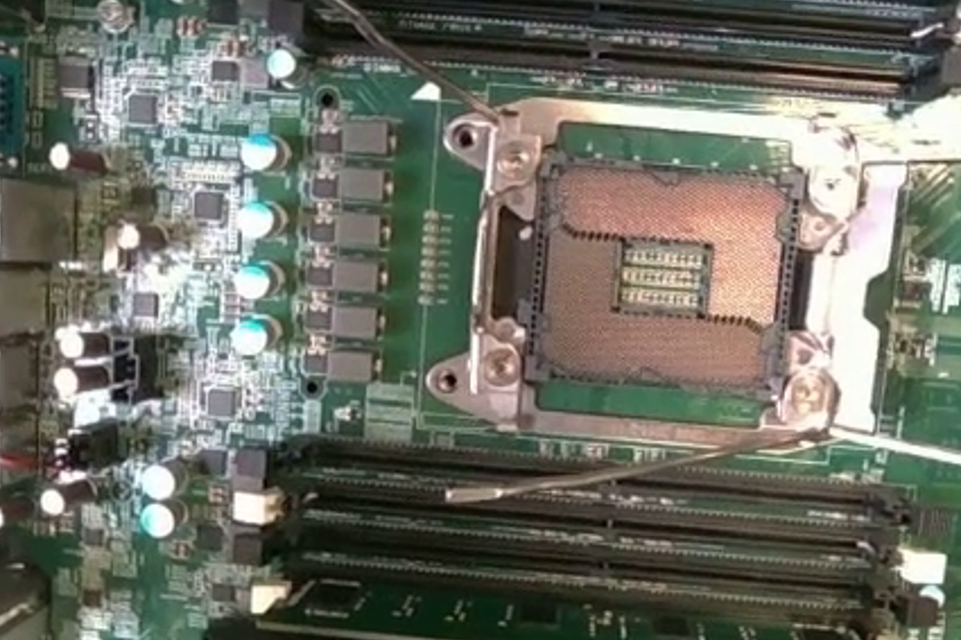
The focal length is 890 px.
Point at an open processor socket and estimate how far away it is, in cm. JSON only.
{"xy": [656, 281], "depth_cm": 20.5}
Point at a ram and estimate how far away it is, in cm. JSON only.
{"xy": [575, 613], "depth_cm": 20.3}
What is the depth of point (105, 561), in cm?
21.9
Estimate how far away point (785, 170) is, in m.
0.201
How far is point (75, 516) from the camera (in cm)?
21.8
